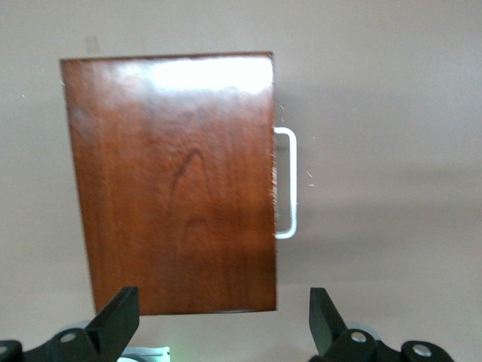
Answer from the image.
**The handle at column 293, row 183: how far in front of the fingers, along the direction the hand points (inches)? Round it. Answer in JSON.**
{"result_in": 17}

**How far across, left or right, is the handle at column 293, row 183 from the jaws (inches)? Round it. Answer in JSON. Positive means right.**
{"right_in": 4}

